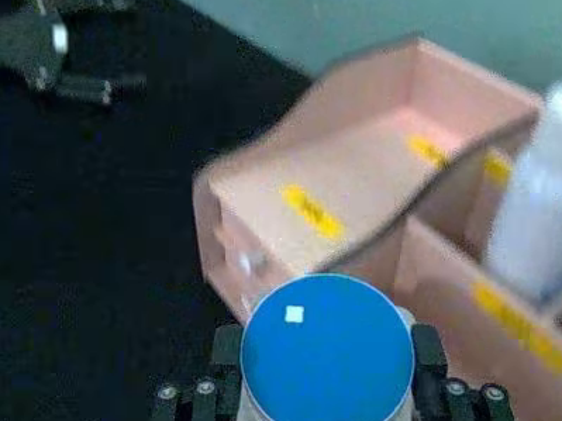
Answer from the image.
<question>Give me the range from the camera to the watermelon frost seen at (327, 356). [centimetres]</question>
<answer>15.1cm</answer>
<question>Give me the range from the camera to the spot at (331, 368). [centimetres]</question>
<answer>15.0cm</answer>
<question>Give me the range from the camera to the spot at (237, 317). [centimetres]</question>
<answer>37.3cm</answer>
